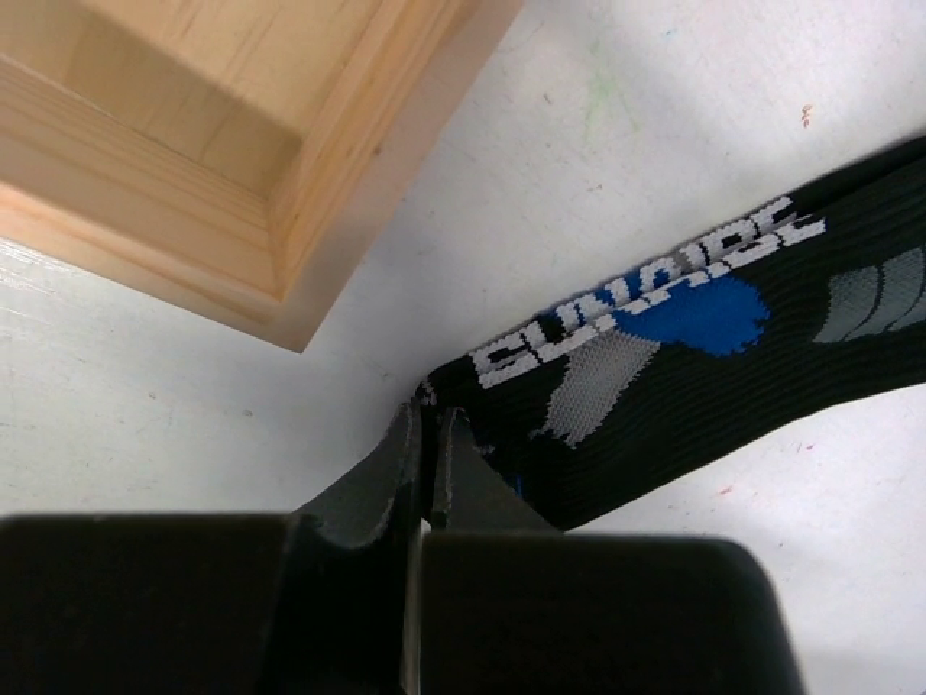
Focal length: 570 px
Relative to the hand, does the sock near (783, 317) fall on the left or right?
Right
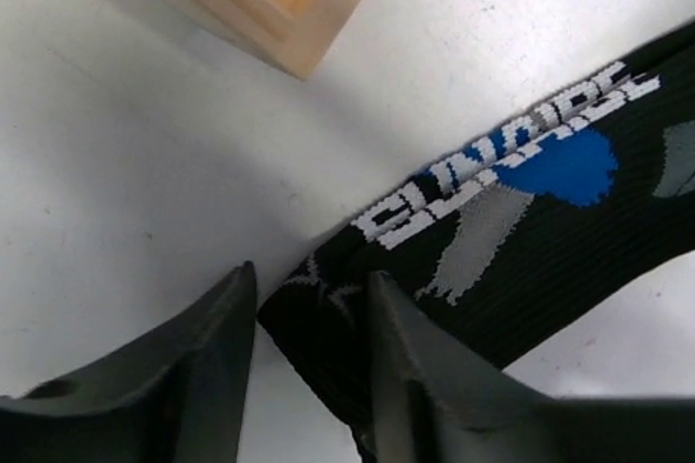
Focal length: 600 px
Relative to the hand, does the sock near (691, 154) fall on the left or right?
Right
